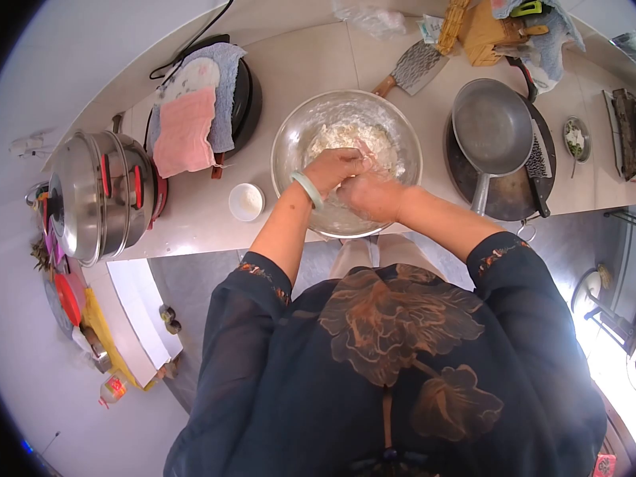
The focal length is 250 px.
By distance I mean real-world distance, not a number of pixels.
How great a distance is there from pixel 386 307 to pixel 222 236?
54.3cm

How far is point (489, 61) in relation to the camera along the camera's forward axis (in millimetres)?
359

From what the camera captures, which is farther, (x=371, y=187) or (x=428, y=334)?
(x=371, y=187)

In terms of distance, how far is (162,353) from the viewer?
1325 mm

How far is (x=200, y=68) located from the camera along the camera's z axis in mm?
405

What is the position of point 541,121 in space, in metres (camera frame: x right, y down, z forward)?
(0.553, -0.292, 0.359)

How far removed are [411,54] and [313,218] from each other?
475 millimetres

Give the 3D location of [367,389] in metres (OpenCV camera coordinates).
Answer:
(0.039, 0.129, 0.176)

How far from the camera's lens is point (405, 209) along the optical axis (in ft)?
1.13

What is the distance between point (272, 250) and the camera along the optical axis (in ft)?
1.08

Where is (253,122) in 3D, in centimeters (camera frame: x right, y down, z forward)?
(-15.6, -26.9, 51.3)

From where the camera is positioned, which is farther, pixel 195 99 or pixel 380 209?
pixel 195 99

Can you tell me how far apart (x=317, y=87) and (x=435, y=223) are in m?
0.43

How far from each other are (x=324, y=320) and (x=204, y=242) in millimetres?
556

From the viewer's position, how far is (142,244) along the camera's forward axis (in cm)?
71.1

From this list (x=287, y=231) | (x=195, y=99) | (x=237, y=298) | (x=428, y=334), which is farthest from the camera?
(x=195, y=99)

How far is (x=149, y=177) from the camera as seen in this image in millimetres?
509

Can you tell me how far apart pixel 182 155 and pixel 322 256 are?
95.6 cm

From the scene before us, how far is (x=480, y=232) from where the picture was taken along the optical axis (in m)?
0.26

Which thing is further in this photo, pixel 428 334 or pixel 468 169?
pixel 468 169

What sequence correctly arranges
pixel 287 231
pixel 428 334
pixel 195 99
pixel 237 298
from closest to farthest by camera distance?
pixel 428 334, pixel 237 298, pixel 287 231, pixel 195 99

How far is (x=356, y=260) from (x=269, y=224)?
1.586ft

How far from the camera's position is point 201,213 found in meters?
0.64
